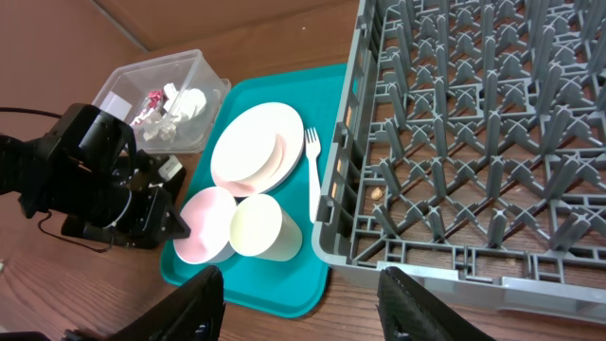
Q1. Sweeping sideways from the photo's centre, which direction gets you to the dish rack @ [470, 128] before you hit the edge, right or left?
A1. Right.

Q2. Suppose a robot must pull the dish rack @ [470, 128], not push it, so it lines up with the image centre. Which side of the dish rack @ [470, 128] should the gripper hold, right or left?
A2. Left.

